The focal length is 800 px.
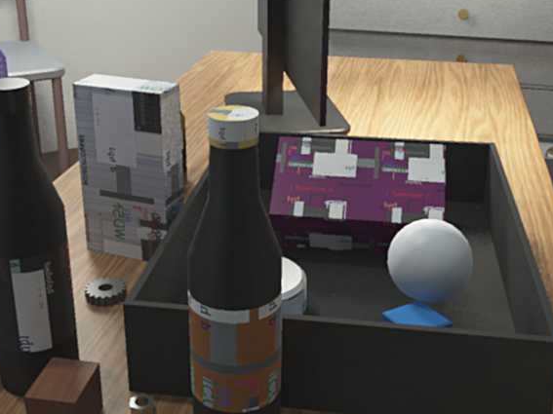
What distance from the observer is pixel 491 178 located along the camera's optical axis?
86.4cm

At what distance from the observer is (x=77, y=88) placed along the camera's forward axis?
2.418ft

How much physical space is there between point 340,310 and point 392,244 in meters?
0.09

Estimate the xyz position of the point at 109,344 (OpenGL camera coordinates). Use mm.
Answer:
(-137, -113, -654)

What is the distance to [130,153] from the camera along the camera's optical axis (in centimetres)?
74.3

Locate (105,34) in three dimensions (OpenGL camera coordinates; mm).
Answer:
(-605, 612, -2788)

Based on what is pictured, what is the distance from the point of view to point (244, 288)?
479 millimetres

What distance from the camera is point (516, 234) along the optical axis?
692mm

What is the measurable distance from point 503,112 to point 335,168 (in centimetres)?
56.4

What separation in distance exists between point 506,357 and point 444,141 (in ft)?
1.29

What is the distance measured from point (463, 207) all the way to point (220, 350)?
487mm

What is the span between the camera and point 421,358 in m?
0.55

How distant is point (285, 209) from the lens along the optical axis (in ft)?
2.50

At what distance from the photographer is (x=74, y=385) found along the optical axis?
54.1 cm

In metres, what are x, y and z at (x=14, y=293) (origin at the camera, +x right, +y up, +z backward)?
(-0.183, -0.061, -0.553)

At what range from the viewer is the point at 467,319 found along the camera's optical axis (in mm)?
691

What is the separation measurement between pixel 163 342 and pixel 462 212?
0.44 meters

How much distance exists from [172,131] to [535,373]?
381 millimetres
